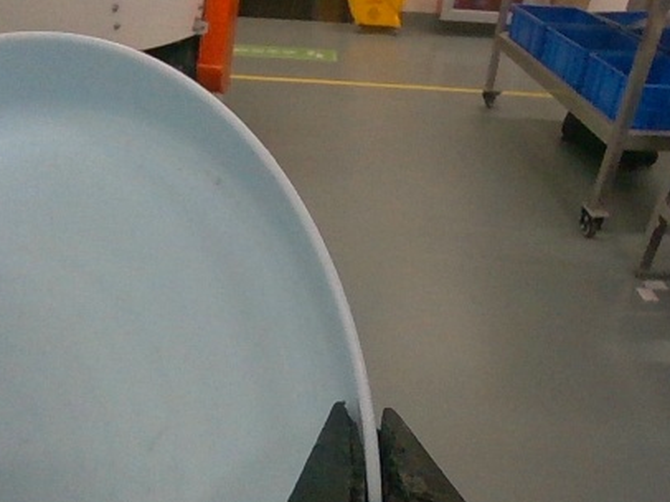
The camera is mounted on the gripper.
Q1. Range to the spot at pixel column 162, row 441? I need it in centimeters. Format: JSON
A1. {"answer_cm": 11.4}

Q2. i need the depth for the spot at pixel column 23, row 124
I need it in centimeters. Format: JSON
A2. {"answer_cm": 13.9}

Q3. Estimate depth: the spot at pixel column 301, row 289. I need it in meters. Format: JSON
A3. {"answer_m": 0.101}

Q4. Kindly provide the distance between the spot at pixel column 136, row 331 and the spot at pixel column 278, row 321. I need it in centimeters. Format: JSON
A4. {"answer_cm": 3.2}

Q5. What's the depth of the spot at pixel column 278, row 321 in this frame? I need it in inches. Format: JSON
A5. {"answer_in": 4.2}

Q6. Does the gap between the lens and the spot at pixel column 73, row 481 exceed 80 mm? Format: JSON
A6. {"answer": true}

